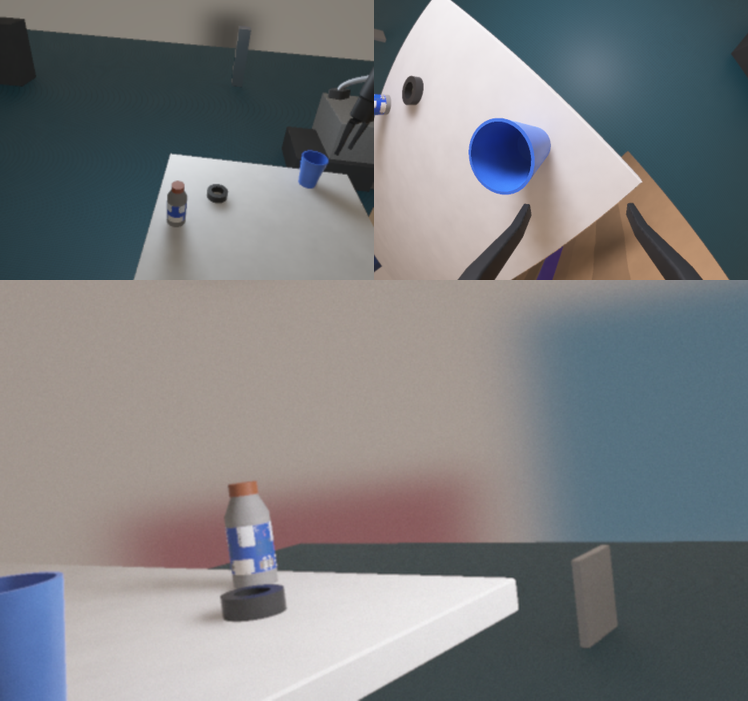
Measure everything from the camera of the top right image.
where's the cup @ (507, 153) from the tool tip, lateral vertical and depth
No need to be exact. Estimate: 8 cm to the left, 2 cm up and 9 cm forward.
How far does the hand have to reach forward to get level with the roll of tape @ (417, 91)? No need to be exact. 13 cm along the approach axis.
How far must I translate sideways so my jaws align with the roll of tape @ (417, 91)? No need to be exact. I'd say 28 cm to the left.
